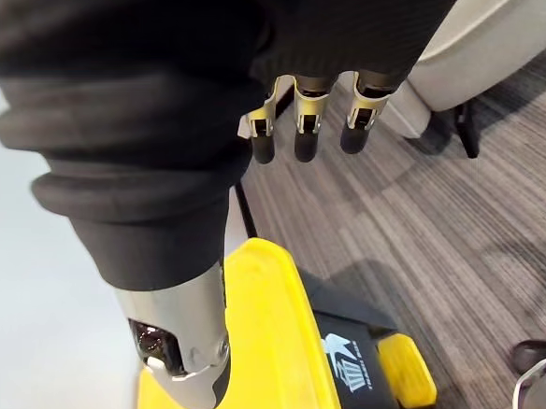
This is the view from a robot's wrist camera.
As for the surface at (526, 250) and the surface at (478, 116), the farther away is the surface at (478, 116).
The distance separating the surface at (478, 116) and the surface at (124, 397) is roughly 89.2cm.
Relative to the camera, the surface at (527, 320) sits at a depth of 46.5cm.
